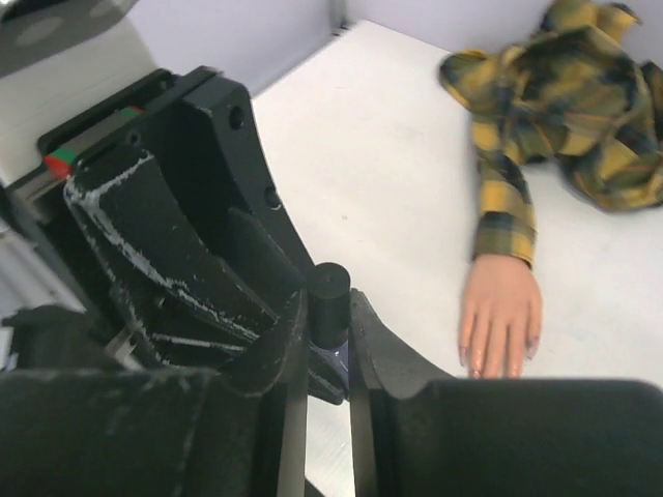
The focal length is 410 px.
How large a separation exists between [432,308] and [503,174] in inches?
8.21

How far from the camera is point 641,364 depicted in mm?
436

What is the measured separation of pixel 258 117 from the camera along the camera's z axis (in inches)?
26.90

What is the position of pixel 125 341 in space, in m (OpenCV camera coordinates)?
(-0.077, 0.032, 0.149)

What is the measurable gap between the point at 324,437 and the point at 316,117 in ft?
1.61

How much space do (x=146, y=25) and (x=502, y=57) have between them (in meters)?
0.52

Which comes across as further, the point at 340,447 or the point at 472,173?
the point at 472,173

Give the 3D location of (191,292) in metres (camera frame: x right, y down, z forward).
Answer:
(-0.042, 0.012, 0.120)

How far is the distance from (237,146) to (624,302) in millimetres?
518

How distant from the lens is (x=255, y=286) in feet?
0.54

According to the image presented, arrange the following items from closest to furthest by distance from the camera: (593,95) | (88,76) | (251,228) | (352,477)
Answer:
(88,76)
(251,228)
(352,477)
(593,95)

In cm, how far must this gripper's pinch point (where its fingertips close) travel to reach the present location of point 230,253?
4.3

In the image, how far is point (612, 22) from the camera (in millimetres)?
531

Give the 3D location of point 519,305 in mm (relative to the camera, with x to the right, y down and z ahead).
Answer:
(208, 58, 447)

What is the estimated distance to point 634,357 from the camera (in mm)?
440

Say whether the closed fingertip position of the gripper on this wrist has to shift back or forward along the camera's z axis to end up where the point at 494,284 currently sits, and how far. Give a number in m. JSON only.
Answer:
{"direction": "forward", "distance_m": 0.311}

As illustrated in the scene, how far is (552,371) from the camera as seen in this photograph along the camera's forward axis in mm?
433

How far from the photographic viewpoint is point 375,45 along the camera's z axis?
2.567ft

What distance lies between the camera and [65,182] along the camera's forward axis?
4.04 inches

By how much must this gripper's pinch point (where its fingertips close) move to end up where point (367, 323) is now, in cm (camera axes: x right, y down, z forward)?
(1.1, 0.1, -4.2)

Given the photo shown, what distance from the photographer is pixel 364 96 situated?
0.70 m

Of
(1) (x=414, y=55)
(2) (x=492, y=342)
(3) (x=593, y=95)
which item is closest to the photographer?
(2) (x=492, y=342)

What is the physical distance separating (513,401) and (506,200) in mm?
513

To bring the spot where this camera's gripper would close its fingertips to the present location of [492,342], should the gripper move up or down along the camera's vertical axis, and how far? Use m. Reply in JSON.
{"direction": "down", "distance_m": 0.078}

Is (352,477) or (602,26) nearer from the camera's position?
(352,477)

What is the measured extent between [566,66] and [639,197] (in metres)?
0.20

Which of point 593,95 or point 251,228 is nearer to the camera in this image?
point 251,228
